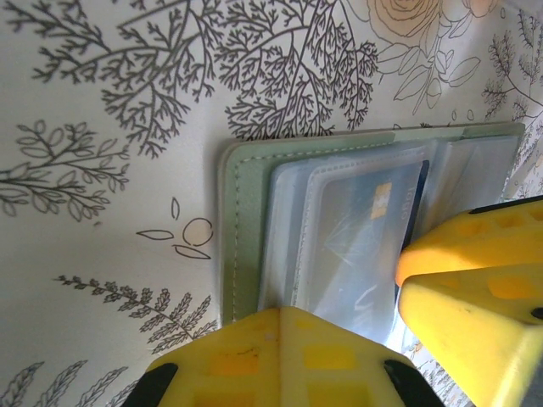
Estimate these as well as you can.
From where this photo was taken, how far away is pixel (293,113), in cm? Round it. Answer: 8 centimeters.
Roughly how far is pixel (448,122) from pixel (293,113) in the actual scene, in cm? Round it. Answer: 8 centimeters.
Is pixel (288,173) more than 3 centimeters from where the picture was taken? (yes/no) Answer: Yes.
